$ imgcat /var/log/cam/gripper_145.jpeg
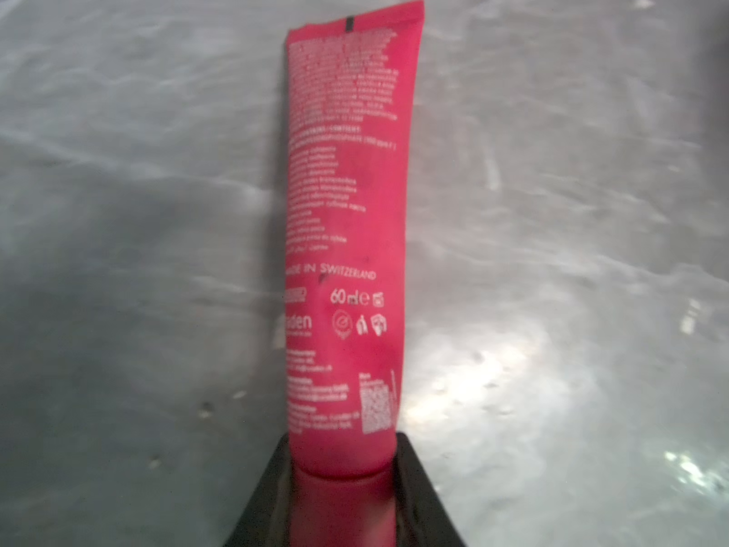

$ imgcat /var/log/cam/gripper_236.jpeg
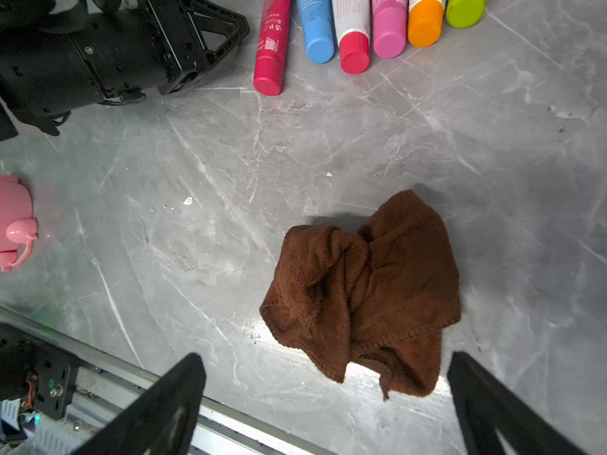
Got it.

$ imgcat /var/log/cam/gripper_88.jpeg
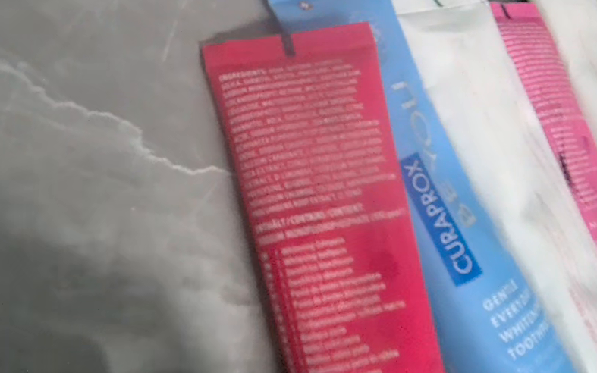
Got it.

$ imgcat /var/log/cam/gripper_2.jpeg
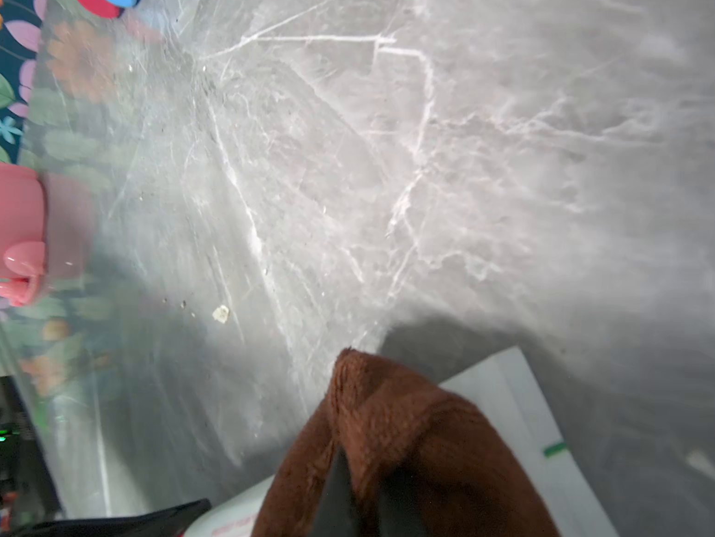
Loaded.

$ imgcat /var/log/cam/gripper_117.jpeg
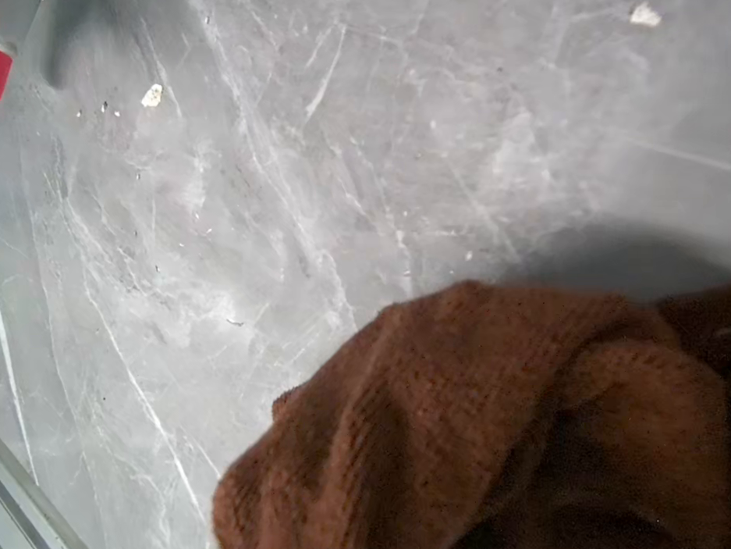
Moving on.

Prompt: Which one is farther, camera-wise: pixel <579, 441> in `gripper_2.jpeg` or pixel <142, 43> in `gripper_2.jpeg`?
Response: Pixel <142, 43> in `gripper_2.jpeg`

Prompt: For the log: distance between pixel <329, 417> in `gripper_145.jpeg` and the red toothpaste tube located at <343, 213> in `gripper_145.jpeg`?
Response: 0.051 metres

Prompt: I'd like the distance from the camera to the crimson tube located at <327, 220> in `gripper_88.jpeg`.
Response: 0.117 metres

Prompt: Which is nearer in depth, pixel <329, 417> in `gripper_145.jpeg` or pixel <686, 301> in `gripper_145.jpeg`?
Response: Pixel <329, 417> in `gripper_145.jpeg`

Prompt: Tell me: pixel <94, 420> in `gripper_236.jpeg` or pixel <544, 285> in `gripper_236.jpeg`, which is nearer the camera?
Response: Pixel <544, 285> in `gripper_236.jpeg`

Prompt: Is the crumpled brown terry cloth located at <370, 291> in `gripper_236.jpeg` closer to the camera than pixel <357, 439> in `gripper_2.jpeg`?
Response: No

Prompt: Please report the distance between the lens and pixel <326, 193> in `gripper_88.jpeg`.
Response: 0.118 metres

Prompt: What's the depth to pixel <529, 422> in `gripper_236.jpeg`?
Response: 0.060 metres

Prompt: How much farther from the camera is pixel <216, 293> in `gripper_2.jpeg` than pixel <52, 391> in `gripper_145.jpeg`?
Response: 0.071 metres

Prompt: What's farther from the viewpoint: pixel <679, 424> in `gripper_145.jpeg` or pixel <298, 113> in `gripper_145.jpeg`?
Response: Pixel <679, 424> in `gripper_145.jpeg`

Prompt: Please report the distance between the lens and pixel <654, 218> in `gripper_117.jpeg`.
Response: 0.124 metres

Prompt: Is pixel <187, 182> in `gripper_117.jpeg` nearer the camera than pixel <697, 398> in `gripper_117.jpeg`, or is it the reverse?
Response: Pixel <697, 398> in `gripper_117.jpeg`

